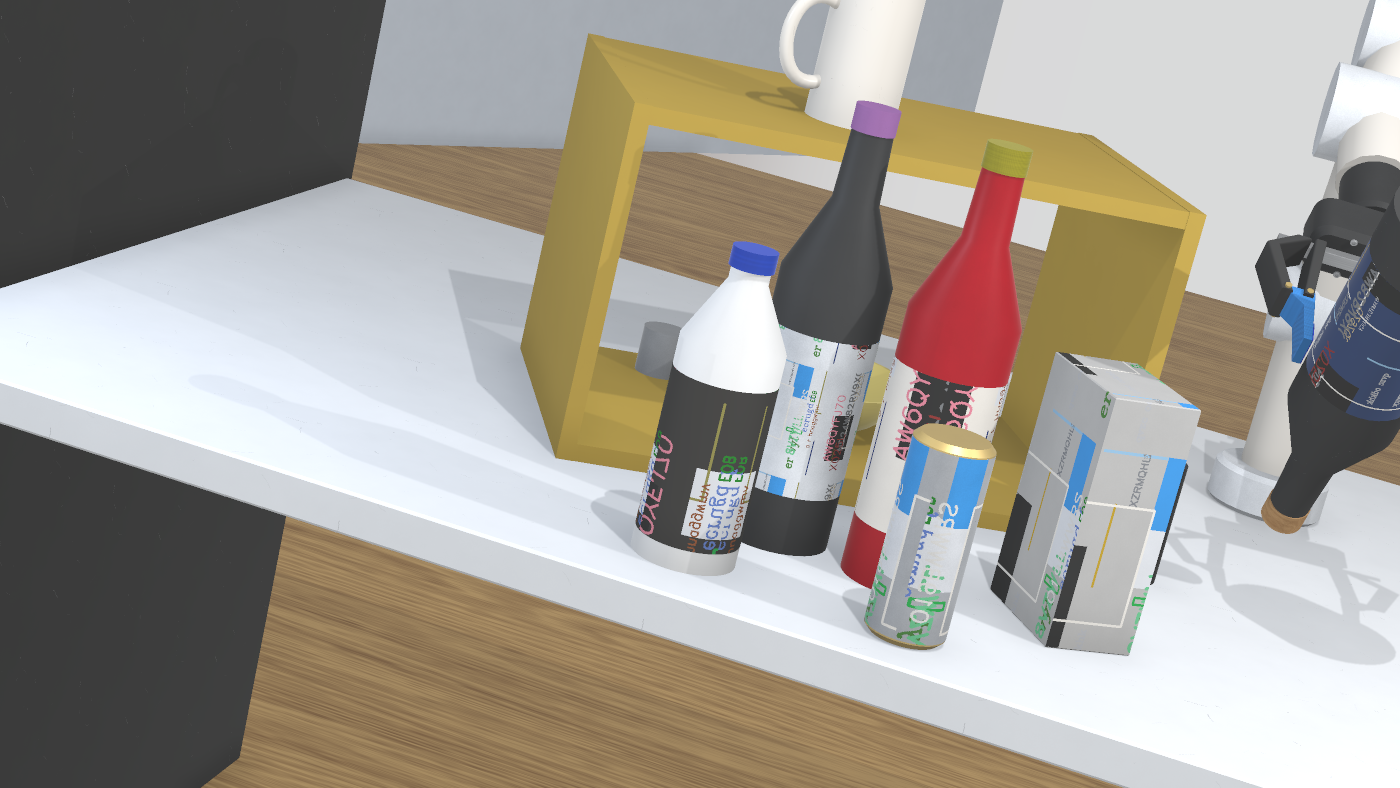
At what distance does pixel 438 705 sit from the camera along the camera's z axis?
288.2 centimetres

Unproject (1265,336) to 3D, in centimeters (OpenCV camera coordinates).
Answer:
(45.3, -4.6, 203.5)

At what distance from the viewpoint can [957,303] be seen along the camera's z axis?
1618mm

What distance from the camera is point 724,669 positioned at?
3181 millimetres

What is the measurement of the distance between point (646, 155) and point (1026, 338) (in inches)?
167.17

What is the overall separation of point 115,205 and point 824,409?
659 mm

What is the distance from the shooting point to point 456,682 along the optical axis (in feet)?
9.694

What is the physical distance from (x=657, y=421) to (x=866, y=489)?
253 millimetres

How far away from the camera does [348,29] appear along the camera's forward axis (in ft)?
7.735

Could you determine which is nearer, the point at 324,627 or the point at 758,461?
the point at 758,461

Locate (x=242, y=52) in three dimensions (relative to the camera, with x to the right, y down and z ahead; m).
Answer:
(-0.387, -0.289, 2.149)

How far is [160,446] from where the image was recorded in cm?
165.1

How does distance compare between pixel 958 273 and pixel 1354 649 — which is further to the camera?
pixel 1354 649

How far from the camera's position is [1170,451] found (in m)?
1.615

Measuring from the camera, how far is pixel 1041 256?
6.193 meters

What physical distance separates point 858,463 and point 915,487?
0.337 meters

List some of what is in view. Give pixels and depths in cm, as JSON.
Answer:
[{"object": "mug", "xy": [854, 55], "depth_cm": 179.6}]

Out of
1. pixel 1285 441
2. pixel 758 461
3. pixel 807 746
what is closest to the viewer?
pixel 758 461
